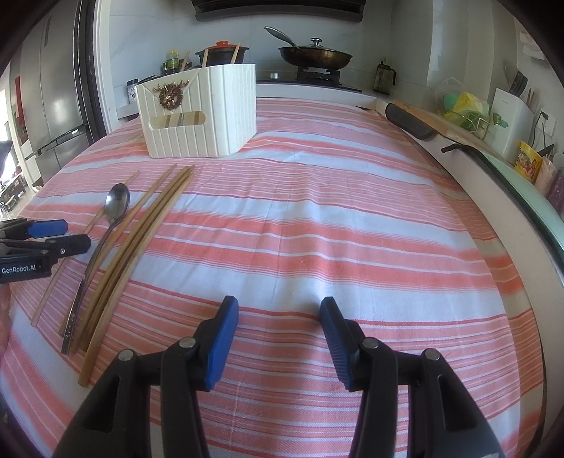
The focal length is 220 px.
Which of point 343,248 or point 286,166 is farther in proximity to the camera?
point 286,166

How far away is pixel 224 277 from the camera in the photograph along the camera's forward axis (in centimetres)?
14.0

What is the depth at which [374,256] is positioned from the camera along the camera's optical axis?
15.3 centimetres

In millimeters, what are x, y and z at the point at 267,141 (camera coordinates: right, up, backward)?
(-16, 151, -295)

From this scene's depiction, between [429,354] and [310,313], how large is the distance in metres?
0.073

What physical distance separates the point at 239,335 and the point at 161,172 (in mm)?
233

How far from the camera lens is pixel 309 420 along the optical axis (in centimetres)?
7.8

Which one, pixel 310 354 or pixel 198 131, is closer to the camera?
pixel 310 354

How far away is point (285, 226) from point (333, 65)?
0.893 metres

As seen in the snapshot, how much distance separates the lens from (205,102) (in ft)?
0.684

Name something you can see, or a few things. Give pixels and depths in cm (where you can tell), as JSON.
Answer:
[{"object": "utensils", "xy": [141, 226], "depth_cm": 17.1}, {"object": "knife block", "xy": [511, 116]}]

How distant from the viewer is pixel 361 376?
6.2 centimetres

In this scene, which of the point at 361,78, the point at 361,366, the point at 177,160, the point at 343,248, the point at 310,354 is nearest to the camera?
the point at 361,366

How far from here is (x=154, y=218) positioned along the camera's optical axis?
17.8 cm

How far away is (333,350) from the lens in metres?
0.089

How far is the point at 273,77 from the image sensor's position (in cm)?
65.0

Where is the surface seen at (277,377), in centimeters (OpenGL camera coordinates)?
(0.0, -6.8, -9.6)

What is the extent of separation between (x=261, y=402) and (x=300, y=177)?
0.686 feet
